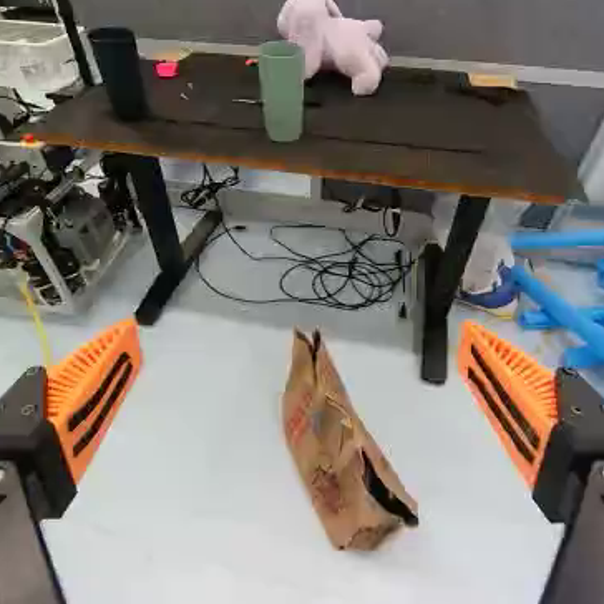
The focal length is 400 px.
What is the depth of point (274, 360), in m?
1.155
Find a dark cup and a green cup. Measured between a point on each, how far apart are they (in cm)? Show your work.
Dark cup: at (113, 45), depth ≈ 74.4 cm
Green cup: at (279, 57), depth ≈ 67.5 cm
Offset across the image ≈ 32.2 cm
Depth offset = 74.4 − 67.5 = 6.9 cm
Straight-line distance = √(offset across the image² + depth offset²) = √(32.2² + 6.9²) = 32.9 cm
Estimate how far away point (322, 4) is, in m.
0.932
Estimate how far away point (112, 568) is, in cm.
79.0
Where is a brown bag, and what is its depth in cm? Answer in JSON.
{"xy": [345, 496], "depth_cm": 77.3}
